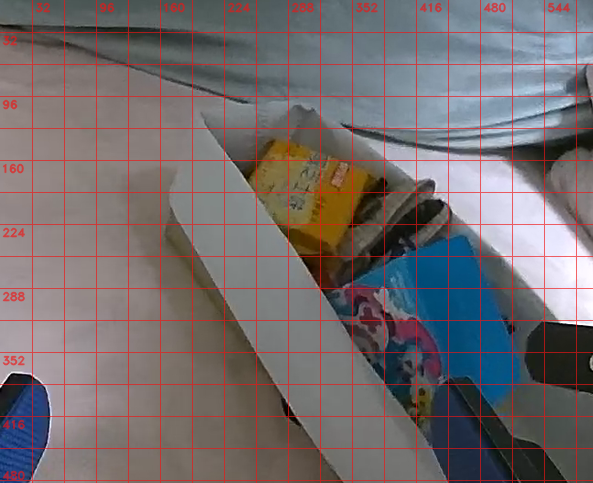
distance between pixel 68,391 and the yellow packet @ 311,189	7.5 inches
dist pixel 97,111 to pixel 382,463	15.1 inches
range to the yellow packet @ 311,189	14.1 inches
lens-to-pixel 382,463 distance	9.5 inches
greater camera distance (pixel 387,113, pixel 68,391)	pixel 387,113
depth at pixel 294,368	11.2 inches
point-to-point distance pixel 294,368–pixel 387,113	15.5 inches
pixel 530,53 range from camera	24.9 inches
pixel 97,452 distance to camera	10.0 inches
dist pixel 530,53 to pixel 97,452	25.0 inches
